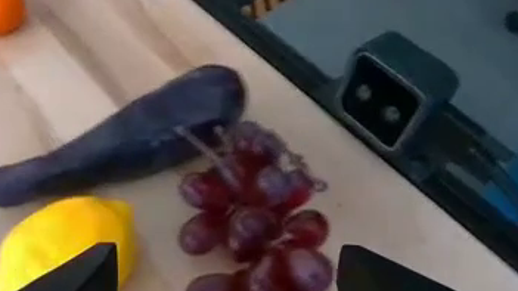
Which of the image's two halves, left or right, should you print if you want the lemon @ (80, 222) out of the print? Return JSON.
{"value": "right"}
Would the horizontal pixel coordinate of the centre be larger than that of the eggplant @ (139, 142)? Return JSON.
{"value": "yes"}
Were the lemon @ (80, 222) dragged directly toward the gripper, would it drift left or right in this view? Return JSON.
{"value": "right"}
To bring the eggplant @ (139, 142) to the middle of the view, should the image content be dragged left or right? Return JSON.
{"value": "right"}
